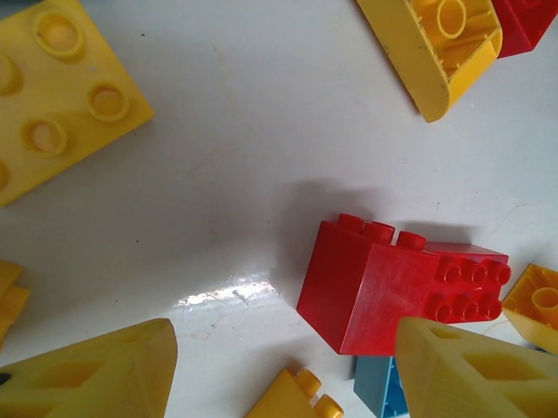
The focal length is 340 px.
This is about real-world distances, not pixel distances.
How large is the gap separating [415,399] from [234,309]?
0.219 ft

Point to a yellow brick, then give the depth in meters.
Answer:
(61, 96), 0.078 meters

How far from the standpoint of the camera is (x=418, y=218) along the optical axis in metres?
0.153

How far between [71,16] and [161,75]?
0.097ft

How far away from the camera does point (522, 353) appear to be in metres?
0.069

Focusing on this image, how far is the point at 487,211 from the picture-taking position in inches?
6.71

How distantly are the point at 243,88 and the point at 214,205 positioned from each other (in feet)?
0.132

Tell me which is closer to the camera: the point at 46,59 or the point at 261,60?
the point at 46,59

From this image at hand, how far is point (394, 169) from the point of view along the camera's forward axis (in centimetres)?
14.3

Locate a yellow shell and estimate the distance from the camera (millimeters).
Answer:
(436, 43), 117 millimeters

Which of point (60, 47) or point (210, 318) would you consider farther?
point (210, 318)

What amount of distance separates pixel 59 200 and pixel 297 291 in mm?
87

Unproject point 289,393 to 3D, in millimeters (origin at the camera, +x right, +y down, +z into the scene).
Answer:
(4, 70, 129)

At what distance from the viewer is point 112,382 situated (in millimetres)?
63

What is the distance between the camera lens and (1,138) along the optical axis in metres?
0.075

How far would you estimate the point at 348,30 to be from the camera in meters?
0.124

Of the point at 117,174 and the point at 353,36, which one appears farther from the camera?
the point at 353,36

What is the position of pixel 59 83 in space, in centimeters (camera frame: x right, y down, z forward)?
(-5.0, -2.9, 7.8)

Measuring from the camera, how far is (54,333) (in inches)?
4.10

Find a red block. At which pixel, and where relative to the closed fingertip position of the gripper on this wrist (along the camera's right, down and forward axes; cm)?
(392,287), offset (3.6, -0.9, 1.9)
